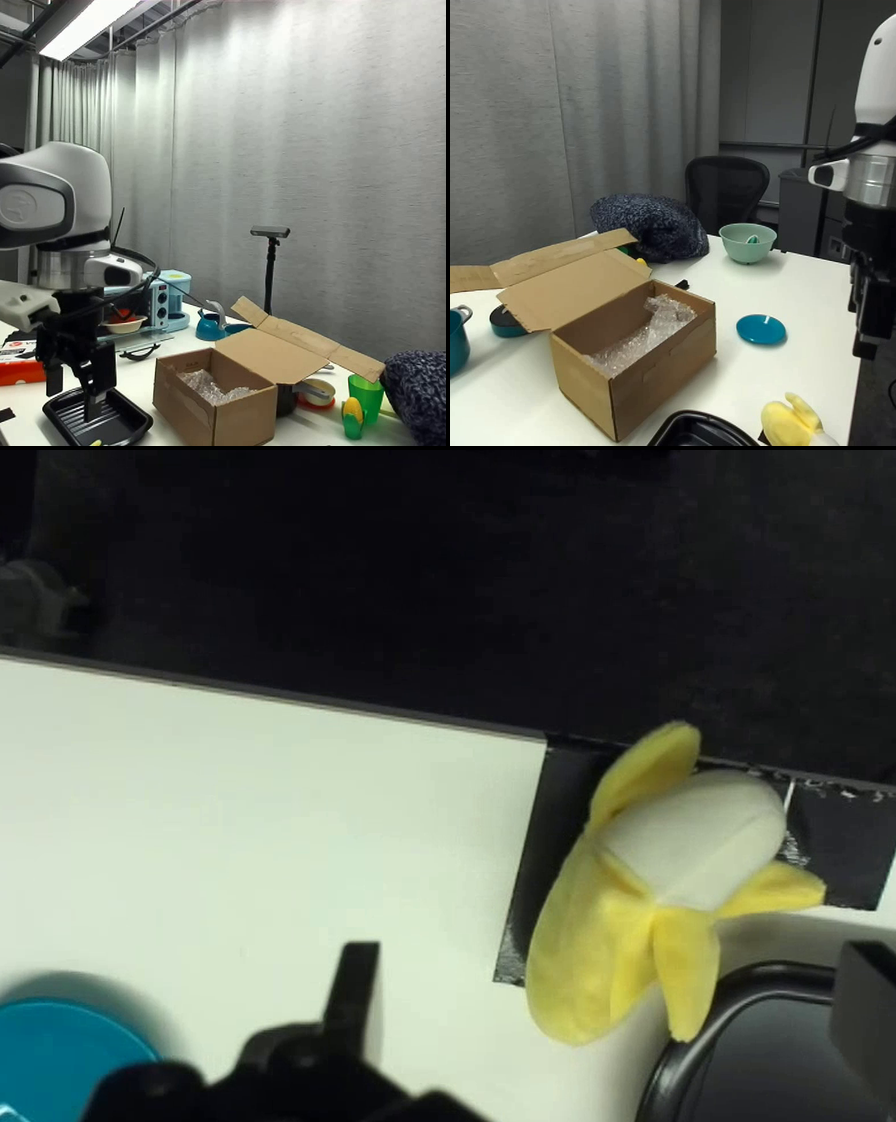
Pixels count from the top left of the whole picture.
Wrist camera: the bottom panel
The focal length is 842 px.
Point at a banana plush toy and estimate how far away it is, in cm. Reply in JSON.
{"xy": [583, 955], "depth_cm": 28.9}
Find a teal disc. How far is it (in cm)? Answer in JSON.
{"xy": [37, 1080], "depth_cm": 38.3}
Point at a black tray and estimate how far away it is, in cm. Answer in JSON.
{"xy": [765, 1080], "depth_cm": 37.3}
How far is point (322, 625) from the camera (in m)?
1.099
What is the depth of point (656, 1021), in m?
0.379
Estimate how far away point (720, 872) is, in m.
0.285
